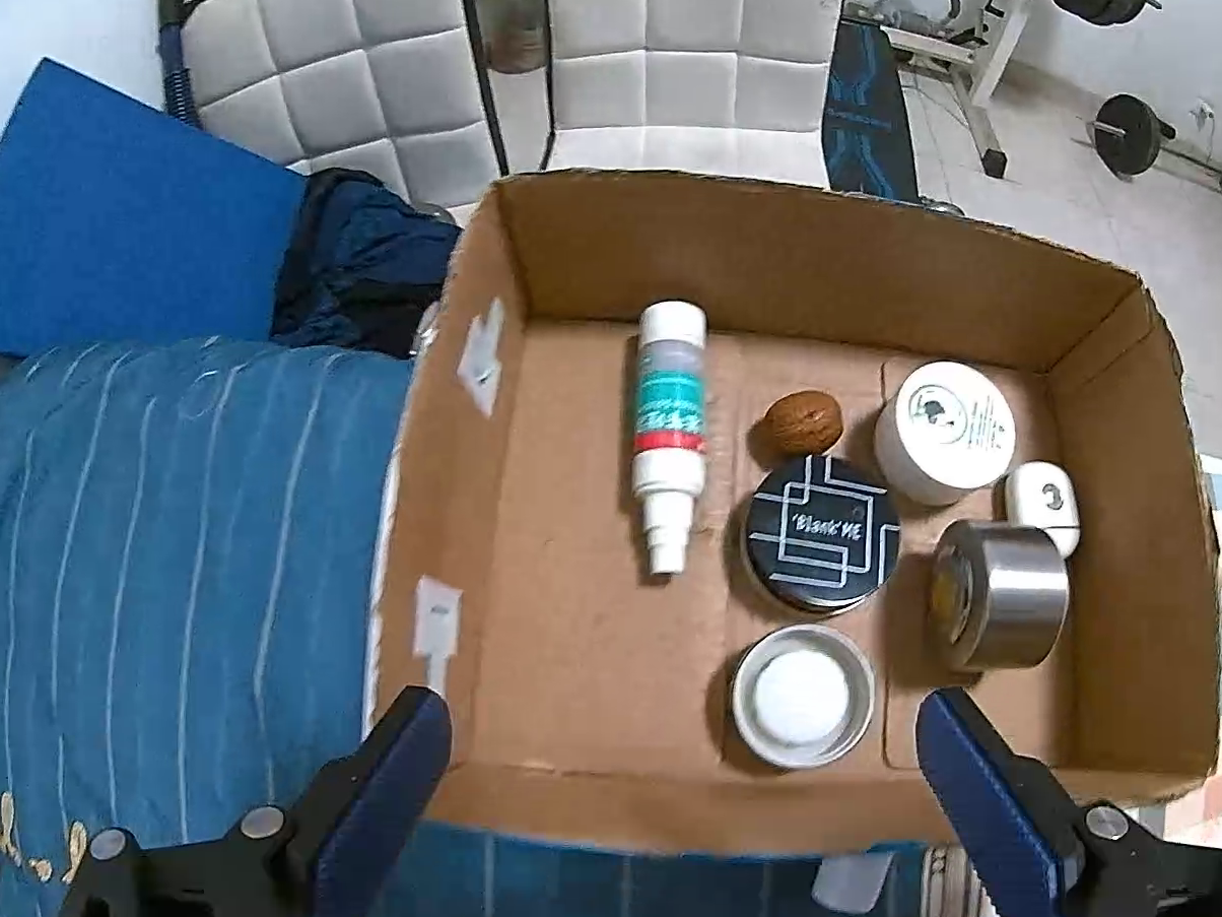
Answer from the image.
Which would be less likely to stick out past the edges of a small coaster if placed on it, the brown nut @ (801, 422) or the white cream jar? the brown nut
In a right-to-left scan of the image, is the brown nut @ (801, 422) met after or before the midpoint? before
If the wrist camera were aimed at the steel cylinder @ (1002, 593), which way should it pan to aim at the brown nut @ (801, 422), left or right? left
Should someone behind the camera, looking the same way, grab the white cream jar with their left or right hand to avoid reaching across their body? right
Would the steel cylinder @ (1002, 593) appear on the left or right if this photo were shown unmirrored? right
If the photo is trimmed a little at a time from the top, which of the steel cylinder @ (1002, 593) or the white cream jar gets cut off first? the white cream jar
